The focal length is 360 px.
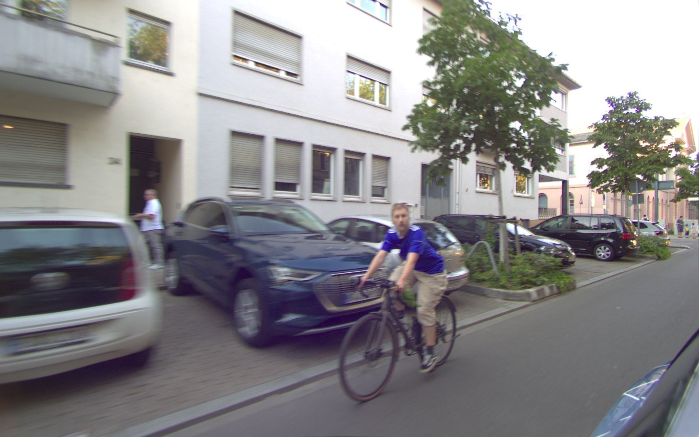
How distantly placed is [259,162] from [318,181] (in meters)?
5.10

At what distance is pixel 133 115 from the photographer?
27.4ft

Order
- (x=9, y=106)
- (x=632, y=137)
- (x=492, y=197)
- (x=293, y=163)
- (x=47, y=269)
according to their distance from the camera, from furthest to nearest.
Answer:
1. (x=492, y=197)
2. (x=632, y=137)
3. (x=293, y=163)
4. (x=9, y=106)
5. (x=47, y=269)

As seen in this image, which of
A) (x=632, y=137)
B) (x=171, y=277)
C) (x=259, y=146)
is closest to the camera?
(x=171, y=277)

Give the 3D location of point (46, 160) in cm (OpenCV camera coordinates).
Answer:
(-612, -106, 740)

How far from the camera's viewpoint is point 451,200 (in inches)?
663

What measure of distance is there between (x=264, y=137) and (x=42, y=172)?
5.13 metres

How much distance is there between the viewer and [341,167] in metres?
14.3

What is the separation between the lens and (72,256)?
3.04 meters

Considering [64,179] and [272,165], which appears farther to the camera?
[272,165]

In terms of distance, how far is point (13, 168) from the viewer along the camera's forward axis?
7089 millimetres

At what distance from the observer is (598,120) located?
659 inches

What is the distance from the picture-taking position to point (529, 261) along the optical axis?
27.5 ft

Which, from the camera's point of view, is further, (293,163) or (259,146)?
(293,163)

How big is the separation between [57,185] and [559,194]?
40.5 metres

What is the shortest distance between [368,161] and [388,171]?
4.02 ft

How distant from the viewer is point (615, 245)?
1274 cm

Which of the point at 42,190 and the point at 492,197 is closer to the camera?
the point at 42,190

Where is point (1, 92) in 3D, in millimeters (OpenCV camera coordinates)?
(-6570, -2241, 6917)

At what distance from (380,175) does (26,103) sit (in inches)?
401

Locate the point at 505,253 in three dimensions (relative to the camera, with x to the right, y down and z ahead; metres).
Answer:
(3.65, 0.85, 8.20)

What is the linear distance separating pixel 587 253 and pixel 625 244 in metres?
1.83

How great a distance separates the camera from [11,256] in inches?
109
